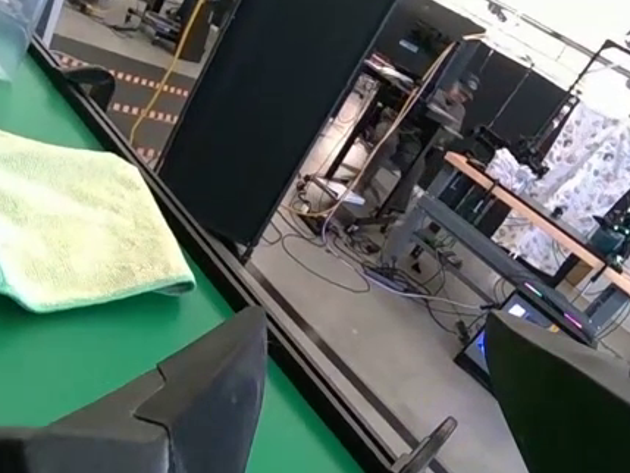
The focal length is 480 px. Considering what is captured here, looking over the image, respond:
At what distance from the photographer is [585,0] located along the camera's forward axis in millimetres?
4182

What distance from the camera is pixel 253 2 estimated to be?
191.0 cm

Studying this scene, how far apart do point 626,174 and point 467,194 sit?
1.269 meters

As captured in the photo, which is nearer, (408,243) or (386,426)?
(386,426)

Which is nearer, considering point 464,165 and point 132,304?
point 132,304

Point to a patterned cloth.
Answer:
(579, 162)

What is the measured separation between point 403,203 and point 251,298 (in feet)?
10.453

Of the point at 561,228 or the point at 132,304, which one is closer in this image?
the point at 132,304

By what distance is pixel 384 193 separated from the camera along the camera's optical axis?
3557 mm

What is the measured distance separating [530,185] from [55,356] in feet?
10.431

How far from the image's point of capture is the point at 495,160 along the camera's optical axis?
2.978 metres

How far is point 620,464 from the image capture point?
62 mm

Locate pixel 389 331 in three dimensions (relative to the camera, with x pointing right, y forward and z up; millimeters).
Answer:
(418, 2590, -525)

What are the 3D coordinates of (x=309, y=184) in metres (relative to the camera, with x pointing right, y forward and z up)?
(-0.035, 3.319, 0.362)

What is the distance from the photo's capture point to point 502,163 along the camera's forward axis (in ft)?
9.728

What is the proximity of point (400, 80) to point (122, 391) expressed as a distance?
3267mm

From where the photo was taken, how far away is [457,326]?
311.2cm

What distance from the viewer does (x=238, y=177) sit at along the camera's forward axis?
2.208 m
